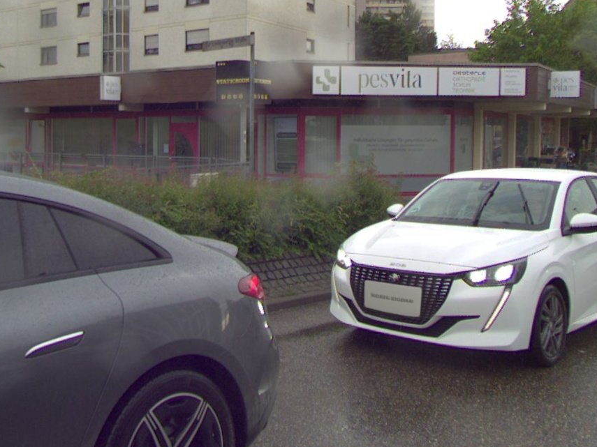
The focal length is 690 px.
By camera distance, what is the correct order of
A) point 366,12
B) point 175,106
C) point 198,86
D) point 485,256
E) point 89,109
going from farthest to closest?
point 366,12 > point 89,109 > point 175,106 > point 198,86 > point 485,256

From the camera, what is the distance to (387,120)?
22.7 m

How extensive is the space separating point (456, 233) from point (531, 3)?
4566cm

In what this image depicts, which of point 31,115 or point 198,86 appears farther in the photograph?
point 31,115

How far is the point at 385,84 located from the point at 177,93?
6588mm

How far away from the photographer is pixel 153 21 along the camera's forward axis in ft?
141

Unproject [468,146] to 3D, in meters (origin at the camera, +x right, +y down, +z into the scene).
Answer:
(5.71, -2.58, 25.18)

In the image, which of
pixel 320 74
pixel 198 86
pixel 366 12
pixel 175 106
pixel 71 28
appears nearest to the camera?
pixel 320 74

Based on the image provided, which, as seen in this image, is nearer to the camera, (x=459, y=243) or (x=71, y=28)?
(x=459, y=243)

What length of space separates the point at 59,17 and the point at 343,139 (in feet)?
108

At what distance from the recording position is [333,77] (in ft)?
67.1

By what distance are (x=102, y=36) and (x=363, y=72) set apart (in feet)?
95.8

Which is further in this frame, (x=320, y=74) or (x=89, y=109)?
(x=89, y=109)

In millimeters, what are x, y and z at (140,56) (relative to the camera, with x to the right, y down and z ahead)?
(-10193, -10432, 43602)

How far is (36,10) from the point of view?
157 ft

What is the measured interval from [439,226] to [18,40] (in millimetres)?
50134

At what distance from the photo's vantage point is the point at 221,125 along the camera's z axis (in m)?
23.5

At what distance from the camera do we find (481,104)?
82.5 ft

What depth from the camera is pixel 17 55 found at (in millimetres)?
49212

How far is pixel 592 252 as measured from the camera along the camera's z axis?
6247 mm

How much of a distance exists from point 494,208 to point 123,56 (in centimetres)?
4026

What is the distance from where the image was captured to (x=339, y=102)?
2196cm

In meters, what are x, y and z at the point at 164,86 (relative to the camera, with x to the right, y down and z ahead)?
(-4.42, -4.38, 22.51)
